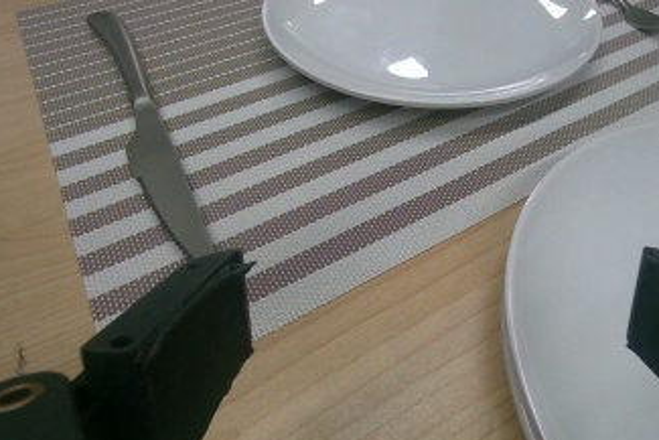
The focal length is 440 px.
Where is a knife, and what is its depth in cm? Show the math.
Position in the image: (151, 151)
Endpoints: (128, 142), (166, 127)
Span in pixels = √((166 - 128)² + (142 - 127)²) = 41 px
Actual span ≈ 1.8 cm
Distance = focal length × actual span / span in pixels = 440 × 1.8 / 41 = 19.3 cm
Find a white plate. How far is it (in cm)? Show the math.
Position in the image: (414, 53)
Endpoints: (280, 53), (593, 53)
Span in pixels = 593 - 280 = 313 px
Actual span ≈ 16.4 cm
Distance = focal length × actual span / span in pixels = 440 × 16.4 / 313 = 23.1 cm
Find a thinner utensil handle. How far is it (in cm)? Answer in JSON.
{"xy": [130, 63], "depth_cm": 24.4}
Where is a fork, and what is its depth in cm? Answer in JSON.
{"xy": [649, 23], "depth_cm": 28.5}
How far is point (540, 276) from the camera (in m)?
0.152
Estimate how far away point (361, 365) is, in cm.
15.1
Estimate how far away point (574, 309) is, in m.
0.153
